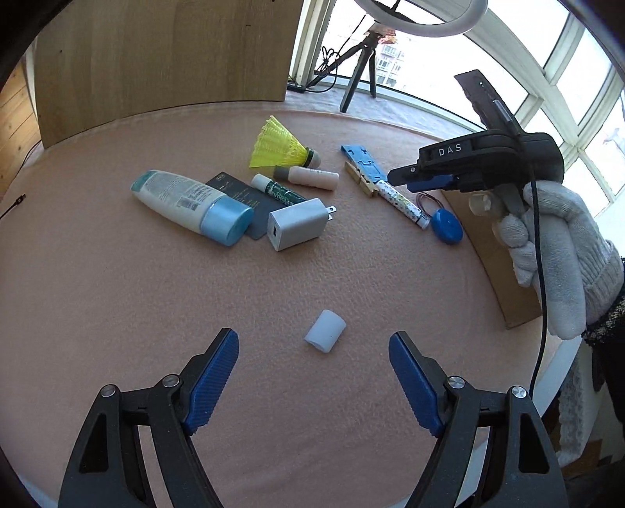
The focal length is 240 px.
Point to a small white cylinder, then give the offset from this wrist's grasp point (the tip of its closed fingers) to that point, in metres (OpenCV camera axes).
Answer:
(325, 331), offset (0.009, 0.013, 0.044)

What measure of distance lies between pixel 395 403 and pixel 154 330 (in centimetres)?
20.3

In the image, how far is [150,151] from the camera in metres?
0.242

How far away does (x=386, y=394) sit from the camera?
0.170 meters

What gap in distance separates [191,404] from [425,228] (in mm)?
283

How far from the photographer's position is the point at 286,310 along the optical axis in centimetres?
18.8

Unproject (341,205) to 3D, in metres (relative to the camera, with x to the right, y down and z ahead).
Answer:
(0.030, -0.068, 0.257)

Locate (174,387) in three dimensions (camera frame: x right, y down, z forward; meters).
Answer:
(-0.048, 0.042, 0.065)

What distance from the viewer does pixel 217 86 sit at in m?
0.305

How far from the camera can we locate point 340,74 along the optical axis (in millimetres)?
468

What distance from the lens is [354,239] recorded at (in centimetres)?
23.8

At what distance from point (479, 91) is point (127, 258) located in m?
0.344

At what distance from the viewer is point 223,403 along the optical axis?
142 mm

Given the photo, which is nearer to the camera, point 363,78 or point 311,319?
point 311,319

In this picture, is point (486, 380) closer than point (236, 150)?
Yes

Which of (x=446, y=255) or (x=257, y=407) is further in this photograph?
(x=446, y=255)

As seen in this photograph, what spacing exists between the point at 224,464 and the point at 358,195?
0.294 metres

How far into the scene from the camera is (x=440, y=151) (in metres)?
0.156
